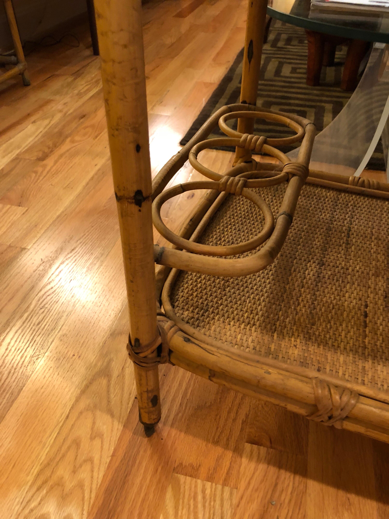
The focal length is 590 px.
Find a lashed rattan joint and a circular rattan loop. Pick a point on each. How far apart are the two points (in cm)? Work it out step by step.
Lashed rattan joint: pixel (154, 345), depth ≈ 54.2 cm
Circular rattan loop: pixel (221, 187), depth ≈ 57.9 cm
Offset across the image ≈ 16.2 cm
Depth offset = 57.9 − 54.2 = 3.7 cm
Straight-line distance = √(offset across the image² + depth offset²) = √(16.2² + 3.7²) = 16.6 cm
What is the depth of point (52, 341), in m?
0.73
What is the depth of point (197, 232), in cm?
67.8
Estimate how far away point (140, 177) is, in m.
0.45
